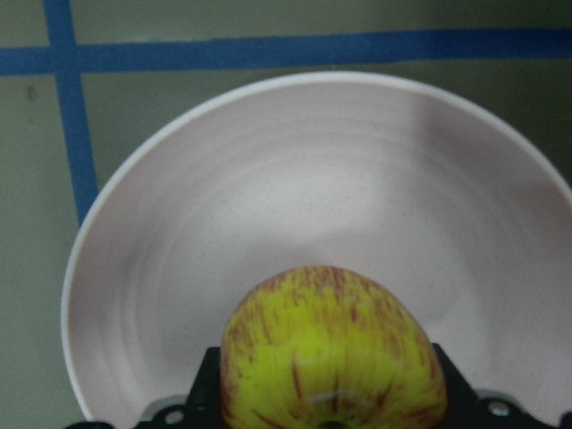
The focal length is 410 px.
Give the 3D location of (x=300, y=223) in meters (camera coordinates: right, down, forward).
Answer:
(0.004, 0.004, 0.163)

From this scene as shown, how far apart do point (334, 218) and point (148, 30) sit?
98mm

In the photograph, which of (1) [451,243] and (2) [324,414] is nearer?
(2) [324,414]

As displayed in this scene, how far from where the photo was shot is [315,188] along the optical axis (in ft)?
0.522

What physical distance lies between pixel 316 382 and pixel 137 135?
0.112m

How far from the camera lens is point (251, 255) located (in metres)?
0.167

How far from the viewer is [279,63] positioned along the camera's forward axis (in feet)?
0.496

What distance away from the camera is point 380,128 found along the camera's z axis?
14.4cm

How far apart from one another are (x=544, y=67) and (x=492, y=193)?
4.9 centimetres

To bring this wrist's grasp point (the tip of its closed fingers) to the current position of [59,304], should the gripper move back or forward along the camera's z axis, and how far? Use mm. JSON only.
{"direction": "forward", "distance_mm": 20}

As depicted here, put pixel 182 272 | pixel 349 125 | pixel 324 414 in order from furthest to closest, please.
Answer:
pixel 182 272
pixel 349 125
pixel 324 414

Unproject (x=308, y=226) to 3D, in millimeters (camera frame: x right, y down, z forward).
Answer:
(7, 5, 164)

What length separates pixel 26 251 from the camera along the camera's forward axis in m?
0.175

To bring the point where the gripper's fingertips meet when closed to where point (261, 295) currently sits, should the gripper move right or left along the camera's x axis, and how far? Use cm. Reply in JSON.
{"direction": "left", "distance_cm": 2.1}

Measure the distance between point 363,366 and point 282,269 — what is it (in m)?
0.063

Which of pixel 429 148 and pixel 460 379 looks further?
pixel 429 148

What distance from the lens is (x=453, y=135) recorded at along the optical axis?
0.139 m

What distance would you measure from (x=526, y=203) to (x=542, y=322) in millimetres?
51

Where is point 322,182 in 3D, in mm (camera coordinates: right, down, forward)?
(12, -12, 158)

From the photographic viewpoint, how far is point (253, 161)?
0.153 meters

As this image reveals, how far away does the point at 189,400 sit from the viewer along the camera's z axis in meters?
0.116

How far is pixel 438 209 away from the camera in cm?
15.9

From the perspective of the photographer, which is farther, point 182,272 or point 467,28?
point 182,272

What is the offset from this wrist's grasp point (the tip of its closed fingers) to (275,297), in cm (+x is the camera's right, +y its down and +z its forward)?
(-1.6, -3.2, -3.0)

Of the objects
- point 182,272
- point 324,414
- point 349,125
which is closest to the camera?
point 324,414

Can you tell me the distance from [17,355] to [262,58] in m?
0.171

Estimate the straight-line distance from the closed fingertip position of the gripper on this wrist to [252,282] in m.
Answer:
0.042
